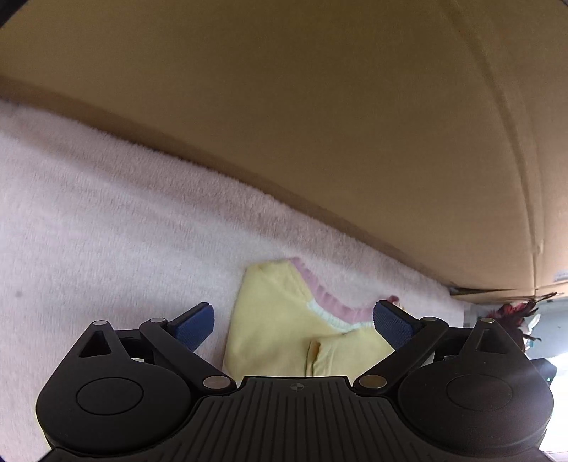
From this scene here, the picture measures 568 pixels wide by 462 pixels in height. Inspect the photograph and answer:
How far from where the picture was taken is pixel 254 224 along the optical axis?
0.189m

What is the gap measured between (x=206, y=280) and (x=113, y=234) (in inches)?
2.63

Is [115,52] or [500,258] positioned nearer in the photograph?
[115,52]

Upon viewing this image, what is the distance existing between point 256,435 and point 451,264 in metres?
0.298

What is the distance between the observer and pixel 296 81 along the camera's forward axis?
85 mm

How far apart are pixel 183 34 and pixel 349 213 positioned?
0.162 metres

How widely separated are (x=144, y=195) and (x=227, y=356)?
114mm

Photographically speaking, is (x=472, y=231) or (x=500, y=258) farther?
(x=500, y=258)

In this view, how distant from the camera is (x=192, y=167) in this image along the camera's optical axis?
0.159 m

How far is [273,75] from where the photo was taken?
0.083m

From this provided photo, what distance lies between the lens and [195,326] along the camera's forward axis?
10.8cm

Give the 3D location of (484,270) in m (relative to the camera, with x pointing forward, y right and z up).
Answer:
(0.265, 0.232, -0.038)

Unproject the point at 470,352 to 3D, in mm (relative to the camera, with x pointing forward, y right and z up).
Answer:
(66, 56, -36)

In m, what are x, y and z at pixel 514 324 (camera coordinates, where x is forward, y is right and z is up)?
(0.430, 0.505, -0.194)

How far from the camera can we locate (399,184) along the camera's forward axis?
0.460ft

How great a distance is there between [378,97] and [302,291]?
144mm

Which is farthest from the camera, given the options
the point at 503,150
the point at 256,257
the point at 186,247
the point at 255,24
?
the point at 256,257

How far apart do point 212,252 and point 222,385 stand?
0.383 feet

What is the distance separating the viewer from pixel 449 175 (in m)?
0.118

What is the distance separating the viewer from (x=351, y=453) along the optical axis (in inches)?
1.51

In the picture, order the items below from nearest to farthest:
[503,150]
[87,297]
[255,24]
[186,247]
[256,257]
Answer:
[255,24], [503,150], [87,297], [186,247], [256,257]

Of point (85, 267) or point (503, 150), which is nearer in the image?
point (503, 150)

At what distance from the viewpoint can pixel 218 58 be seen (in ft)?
0.250
